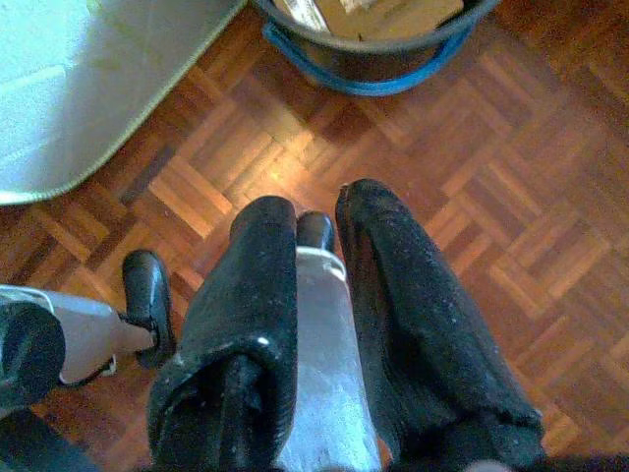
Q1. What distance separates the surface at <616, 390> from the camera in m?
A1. 0.660 m

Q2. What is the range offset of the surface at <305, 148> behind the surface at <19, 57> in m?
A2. 0.262 m

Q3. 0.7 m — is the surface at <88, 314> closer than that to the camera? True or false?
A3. True

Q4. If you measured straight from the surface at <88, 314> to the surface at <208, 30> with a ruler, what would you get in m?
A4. 0.485 m

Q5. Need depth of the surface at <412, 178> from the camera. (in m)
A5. 0.660 m

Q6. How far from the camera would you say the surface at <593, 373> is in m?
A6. 0.660 m

